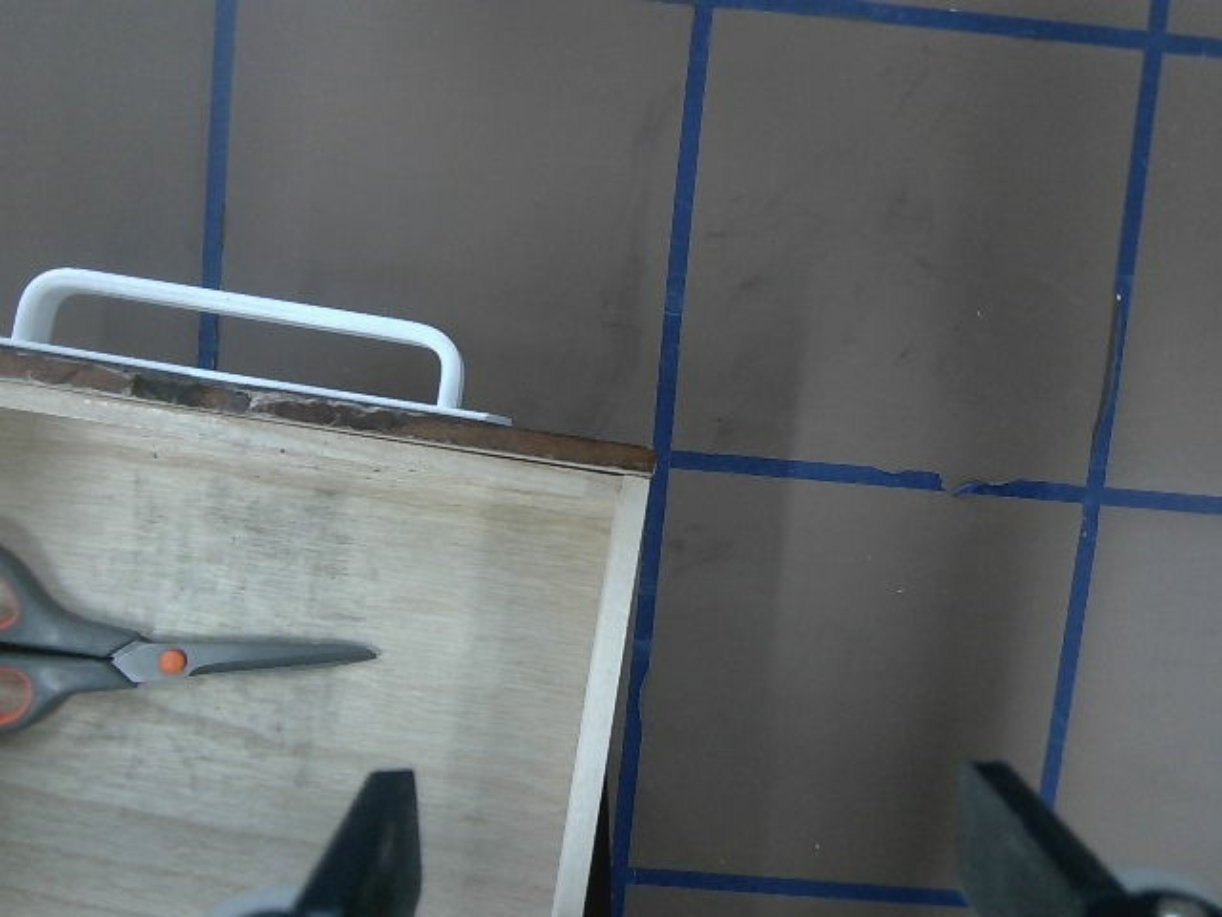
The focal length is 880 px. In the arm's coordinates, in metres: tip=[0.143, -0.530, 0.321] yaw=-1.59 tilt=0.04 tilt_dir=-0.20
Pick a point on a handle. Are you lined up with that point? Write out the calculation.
Handle: pixel (58, 285)
Where the gripper would land: (634, 534)
Gap right in the image ≈ -0.217 m
Gap up in the image ≈ 0.117 m
Image right, in the arm's axes = (cos(yaw), sin(yaw)) = (cos(-1.59), sin(-1.59)) = (-0.019, -1.000)
Image up, in the arm's axes = (-sin(yaw), cos(yaw)) = (1.000, -0.019)
Move = gap right * image right + gap up * image up = -0.217 * (-0.019, -1.000) + 0.117 * (1.000, -0.019) = (0.121, 0.215) m
Target = tip + move = (0.143, -0.530) + (0.121, 0.215) = (0.264, -0.315) m
Length of the move = sqrt(0.121^2 + 0.215^2) = 0.247 m
Lined up (within 0.02 m)? 0.247 >= 0.02, so no
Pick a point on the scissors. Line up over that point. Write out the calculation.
Scissors: pixel (58, 654)
Where the gripper would land: (634, 534)
Gap right in the image ≈ -0.227 m
Gap up in the image ≈ -0.023 m
Image right, in the arm's axes = (cos(yaw), sin(yaw)) = (cos(-1.59), sin(-1.59)) = (-0.019, -1.000)
Image up, in the arm's axes = (-sin(yaw), cos(yaw)) = (1.000, -0.019)
Move = gap right * image right + gap up * image up = -0.227 * (-0.019, -1.000) + (-0.023) * (1.000, -0.019) = (-0.019, 0.227) m
Target = tip + move = (0.143, -0.530) + (-0.019, 0.227) = (0.124, -0.303) m
Length of the move = sqrt((-0.019)^2 + 0.227^2) = 0.228 m
Lined up before the move (within 0.02 m)? 0.228 >= 0.02, so no
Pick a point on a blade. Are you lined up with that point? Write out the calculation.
Blade: pixel (142, 660)
Where the gripper would land: (634, 534)
Gap right in the image ≈ -0.195 m
Gap up in the image ≈ -0.027 m
Image right, in the arm's axes = (cos(yaw), sin(yaw)) = (cos(-1.59), sin(-1.59)) = (-0.019, -1.000)
Image up, in the arm's axes = (-sin(yaw), cos(yaw)) = (1.000, -0.019)
Move = gap right * image right + gap up * image up = -0.195 * (-0.019, -1.000) + (-0.027) * (1.000, -0.019) = (-0.023, 0.196) m
Target = tip + move = (0.143, -0.530) + (-0.023, 0.196) = (0.120, -0.334) m
Length of the move = sqrt((-0.023)^2 + 0.196^2) = 0.197 m
Lined up (within 0.02 m)? 0.197 >= 0.02, so no
